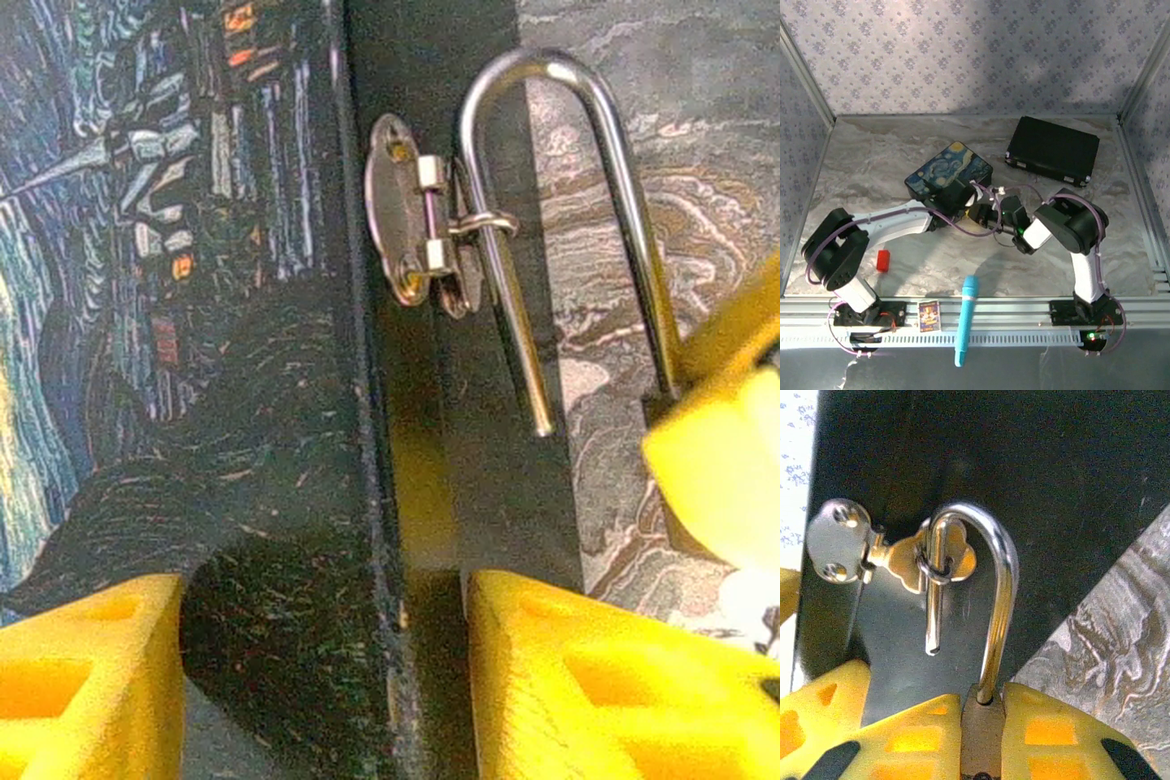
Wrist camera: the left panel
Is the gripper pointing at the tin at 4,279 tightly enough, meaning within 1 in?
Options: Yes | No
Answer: No
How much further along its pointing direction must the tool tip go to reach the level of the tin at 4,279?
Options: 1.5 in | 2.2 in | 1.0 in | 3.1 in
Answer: 1.5 in
